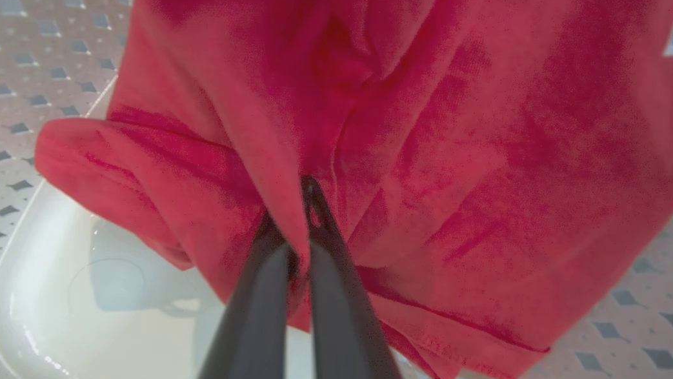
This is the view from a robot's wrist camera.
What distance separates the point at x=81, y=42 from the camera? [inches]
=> 4.4 inches
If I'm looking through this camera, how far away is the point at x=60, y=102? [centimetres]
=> 12.2 centimetres
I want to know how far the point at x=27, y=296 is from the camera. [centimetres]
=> 14.5 centimetres
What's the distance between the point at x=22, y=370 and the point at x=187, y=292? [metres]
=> 0.083 metres
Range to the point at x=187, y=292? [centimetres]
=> 16.4 centimetres
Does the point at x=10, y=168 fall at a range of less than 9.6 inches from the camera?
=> Yes
